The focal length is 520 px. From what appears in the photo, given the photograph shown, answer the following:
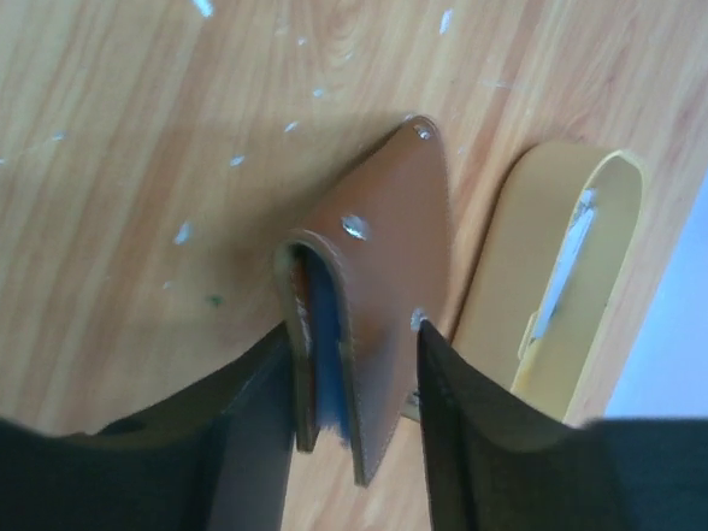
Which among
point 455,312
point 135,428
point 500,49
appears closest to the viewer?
point 135,428

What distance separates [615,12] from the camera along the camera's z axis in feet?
0.936

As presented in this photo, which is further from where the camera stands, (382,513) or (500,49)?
(382,513)

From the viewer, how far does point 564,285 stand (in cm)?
31.8

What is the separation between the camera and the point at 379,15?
0.172 m

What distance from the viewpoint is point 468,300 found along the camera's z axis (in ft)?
0.862

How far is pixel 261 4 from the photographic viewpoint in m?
0.143

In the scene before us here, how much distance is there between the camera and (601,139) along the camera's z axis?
32.8 centimetres

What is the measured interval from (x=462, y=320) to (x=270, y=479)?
170 mm

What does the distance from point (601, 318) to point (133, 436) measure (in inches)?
11.90

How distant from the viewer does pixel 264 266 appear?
173 millimetres

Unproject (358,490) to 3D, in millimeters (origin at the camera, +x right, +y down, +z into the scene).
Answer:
(2, 113, 260)

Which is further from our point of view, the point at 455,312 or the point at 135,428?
the point at 455,312

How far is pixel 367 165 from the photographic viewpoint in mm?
162

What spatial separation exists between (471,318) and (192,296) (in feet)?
0.488

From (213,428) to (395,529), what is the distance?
0.880ft

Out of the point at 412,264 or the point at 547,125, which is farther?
the point at 547,125

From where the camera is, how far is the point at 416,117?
19.9cm

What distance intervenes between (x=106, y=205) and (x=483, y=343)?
0.183 m

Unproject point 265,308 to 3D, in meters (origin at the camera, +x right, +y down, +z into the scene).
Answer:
(-0.030, 0.015, 0.180)

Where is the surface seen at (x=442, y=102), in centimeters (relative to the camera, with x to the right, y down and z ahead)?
(3.6, -6.6, 20.8)

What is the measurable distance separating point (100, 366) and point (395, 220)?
0.092 meters

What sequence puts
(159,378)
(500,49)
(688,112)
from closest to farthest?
(159,378)
(500,49)
(688,112)
